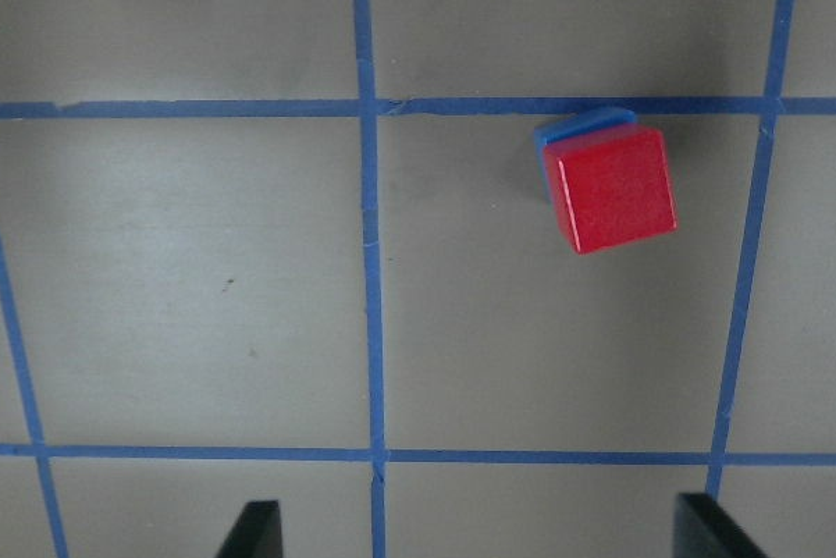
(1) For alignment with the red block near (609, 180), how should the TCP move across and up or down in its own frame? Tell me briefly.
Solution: You'd move 2.9 inches to the right and 3.4 inches up.
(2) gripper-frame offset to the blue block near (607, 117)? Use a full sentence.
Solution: It's 3.3 inches to the right, 4.8 inches up and 7.8 inches forward.
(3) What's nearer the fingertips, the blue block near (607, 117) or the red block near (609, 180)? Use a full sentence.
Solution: Of the blue block near (607, 117) and the red block near (609, 180), the one the claw is nearest to is the red block.
